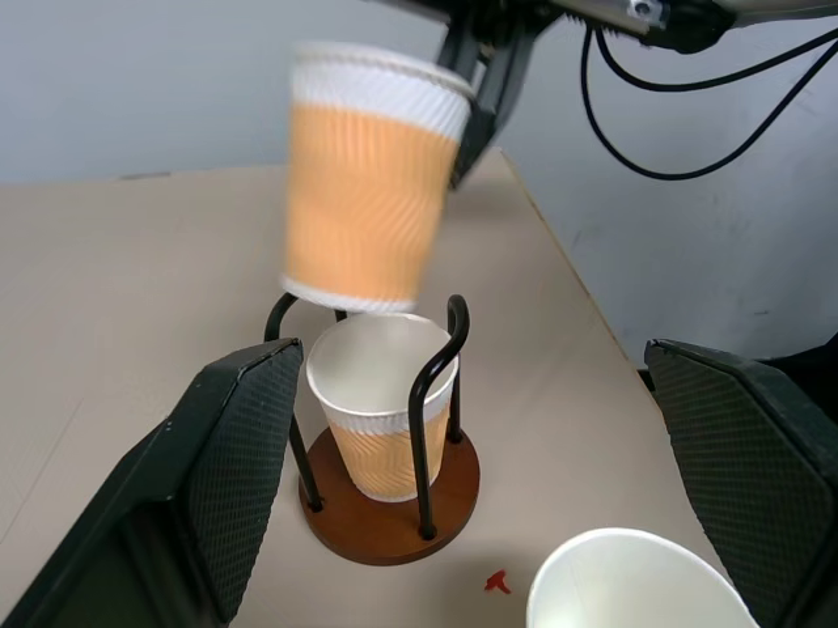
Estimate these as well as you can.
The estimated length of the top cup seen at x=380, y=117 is 3.7 in.
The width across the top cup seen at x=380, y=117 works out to 2.4 in.
